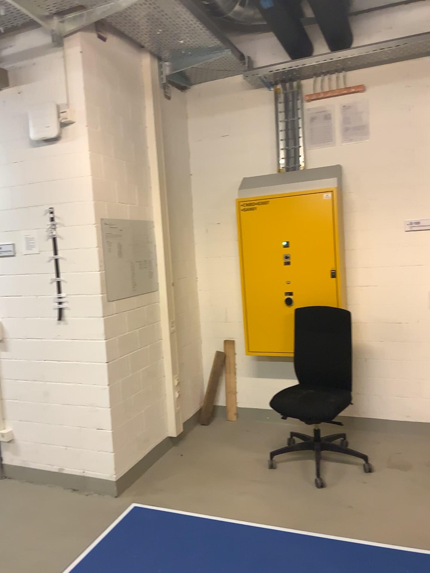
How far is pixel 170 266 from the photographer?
394cm

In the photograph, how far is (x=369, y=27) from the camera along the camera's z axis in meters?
3.64

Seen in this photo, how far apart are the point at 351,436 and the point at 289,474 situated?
0.80 m

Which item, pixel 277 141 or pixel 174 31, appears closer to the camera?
pixel 174 31

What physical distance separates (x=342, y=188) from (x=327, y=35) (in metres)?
1.11

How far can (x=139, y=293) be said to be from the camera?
3.42 meters

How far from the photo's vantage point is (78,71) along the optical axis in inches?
114

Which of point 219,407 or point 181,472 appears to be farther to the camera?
point 219,407

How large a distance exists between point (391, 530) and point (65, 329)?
2.27 metres

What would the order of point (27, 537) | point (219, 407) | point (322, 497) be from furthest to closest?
point (219, 407) → point (322, 497) → point (27, 537)

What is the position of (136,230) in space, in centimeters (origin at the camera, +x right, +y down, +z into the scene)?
(-55, -35, 340)

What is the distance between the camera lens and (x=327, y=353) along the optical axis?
352cm

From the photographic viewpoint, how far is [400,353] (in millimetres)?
3764

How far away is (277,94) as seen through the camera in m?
3.94

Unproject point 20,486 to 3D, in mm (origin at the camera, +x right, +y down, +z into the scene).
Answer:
(-1350, 1432, 3316)

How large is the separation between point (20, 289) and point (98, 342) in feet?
2.34

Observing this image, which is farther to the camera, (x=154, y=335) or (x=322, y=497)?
(x=154, y=335)

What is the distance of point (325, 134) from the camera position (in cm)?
384

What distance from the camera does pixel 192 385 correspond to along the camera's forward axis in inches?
168

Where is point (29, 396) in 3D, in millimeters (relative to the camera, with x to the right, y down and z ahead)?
(-1296, 813, 3338)

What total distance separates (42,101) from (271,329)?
233 centimetres

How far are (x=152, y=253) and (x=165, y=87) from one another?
1363mm

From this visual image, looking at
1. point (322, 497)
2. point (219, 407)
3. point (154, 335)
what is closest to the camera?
point (322, 497)
